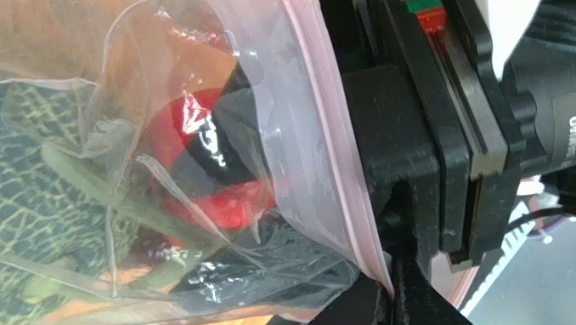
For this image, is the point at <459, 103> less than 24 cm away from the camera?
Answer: yes
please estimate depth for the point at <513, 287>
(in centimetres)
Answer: about 53.6 cm
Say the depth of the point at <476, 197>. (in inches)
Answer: about 4.5 in
